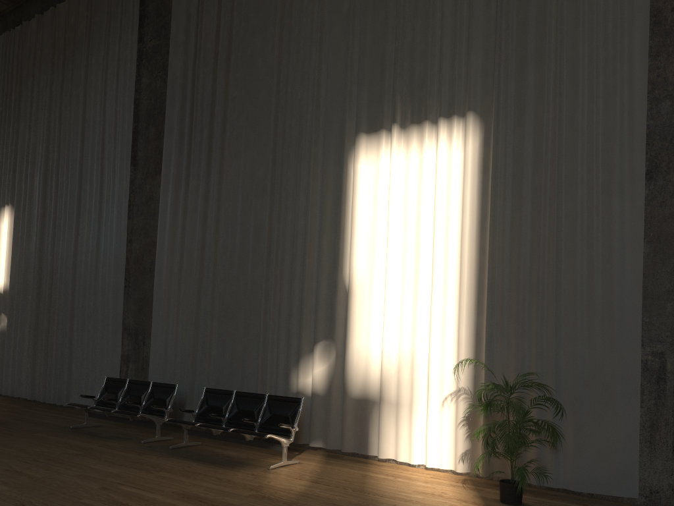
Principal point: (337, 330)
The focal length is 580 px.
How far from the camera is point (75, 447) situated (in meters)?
7.75

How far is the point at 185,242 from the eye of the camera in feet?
32.6

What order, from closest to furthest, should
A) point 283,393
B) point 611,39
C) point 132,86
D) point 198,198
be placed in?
point 611,39 < point 283,393 < point 198,198 < point 132,86

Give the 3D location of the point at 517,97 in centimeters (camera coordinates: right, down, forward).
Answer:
(212, -275, 679)

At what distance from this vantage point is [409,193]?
7.49 metres

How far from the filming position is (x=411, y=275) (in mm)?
7455

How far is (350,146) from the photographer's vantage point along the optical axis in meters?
8.10

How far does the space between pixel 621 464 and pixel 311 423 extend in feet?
12.9

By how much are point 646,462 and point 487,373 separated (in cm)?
184

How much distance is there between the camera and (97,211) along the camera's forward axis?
450 inches

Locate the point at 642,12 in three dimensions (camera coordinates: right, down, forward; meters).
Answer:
(3.22, -3.36, 6.09)

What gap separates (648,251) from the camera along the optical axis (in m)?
6.07

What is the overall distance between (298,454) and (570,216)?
14.9 feet

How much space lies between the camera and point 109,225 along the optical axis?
36.5 ft

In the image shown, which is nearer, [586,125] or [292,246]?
[586,125]

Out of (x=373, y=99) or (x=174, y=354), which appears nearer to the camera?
(x=373, y=99)

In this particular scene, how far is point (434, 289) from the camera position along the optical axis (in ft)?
23.6

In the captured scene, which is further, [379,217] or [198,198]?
[198,198]

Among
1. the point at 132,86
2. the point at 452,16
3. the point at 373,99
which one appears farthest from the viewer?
the point at 132,86

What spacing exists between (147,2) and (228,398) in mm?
8115

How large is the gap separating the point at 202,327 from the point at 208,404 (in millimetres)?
1819

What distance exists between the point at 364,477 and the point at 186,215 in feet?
18.7

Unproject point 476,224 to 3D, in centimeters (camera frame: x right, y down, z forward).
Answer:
(169, -129, 700)
